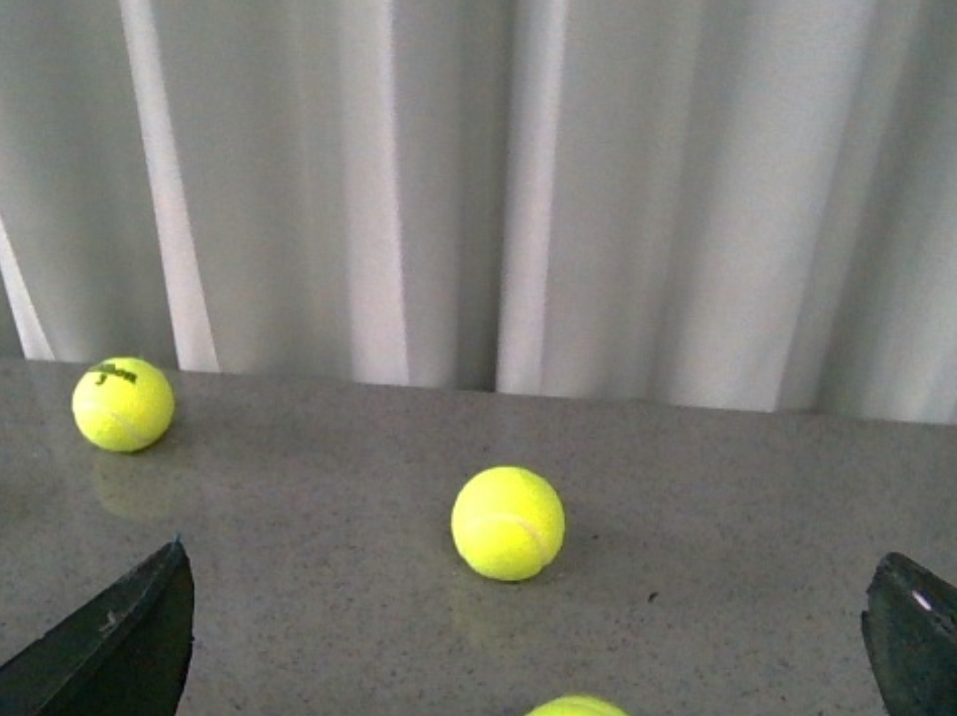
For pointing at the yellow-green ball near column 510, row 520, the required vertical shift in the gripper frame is down.
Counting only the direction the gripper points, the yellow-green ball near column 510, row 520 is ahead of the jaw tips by 28 cm.
